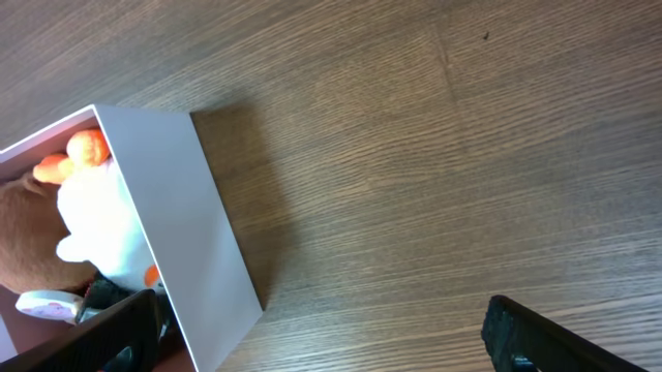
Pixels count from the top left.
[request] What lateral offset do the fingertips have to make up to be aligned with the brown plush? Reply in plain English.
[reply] 23.0 cm to the left to line up with the brown plush.
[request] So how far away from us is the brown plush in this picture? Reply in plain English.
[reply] The depth is 25.9 cm.
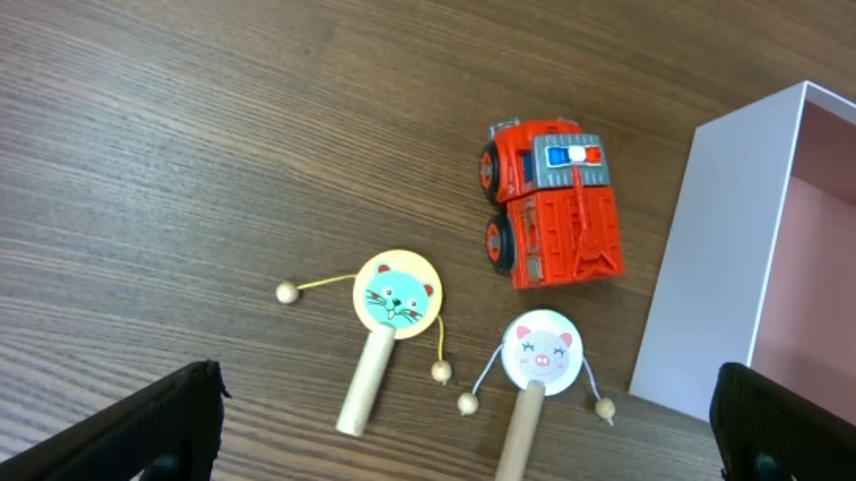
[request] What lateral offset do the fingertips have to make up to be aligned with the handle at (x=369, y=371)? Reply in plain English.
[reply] 5.3 cm to the left to line up with the handle at (x=369, y=371).
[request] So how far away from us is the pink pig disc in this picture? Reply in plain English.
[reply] The depth is 30.3 cm.
